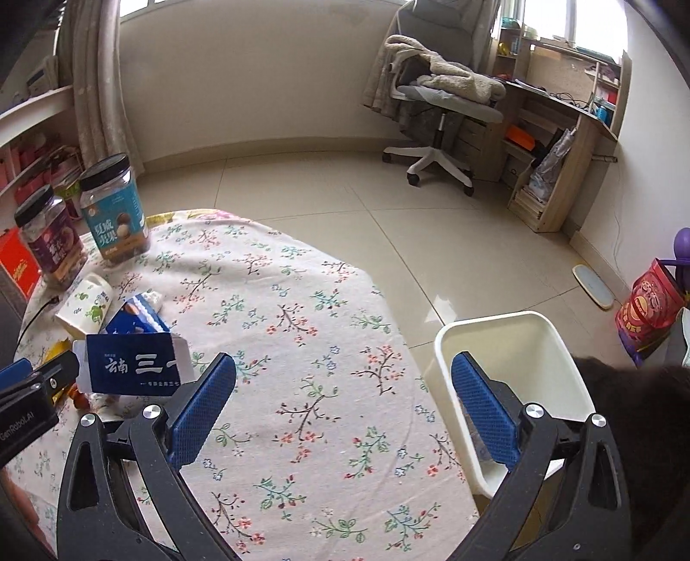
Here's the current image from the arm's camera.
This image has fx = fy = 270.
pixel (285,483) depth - 17 cm.
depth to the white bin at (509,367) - 38 cm.
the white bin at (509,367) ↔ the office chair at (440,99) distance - 108 cm.
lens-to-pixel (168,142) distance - 113 cm.
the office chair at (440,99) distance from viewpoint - 90 cm.
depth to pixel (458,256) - 87 cm.
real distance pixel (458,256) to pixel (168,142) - 160 cm.
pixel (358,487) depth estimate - 17 cm.
